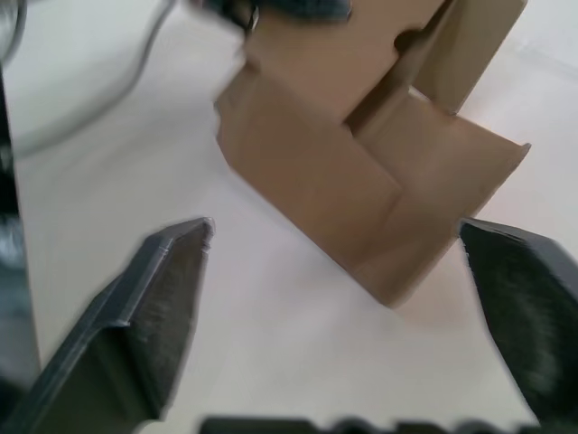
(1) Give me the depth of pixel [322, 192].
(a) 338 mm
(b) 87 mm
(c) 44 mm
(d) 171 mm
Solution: d
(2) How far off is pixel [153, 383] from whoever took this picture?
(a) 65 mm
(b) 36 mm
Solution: a
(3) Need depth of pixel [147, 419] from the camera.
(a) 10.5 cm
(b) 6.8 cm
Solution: b
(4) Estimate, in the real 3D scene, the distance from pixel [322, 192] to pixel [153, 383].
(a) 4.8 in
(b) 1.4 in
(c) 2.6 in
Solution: a
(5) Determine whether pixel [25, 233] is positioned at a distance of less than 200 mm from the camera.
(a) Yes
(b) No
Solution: b
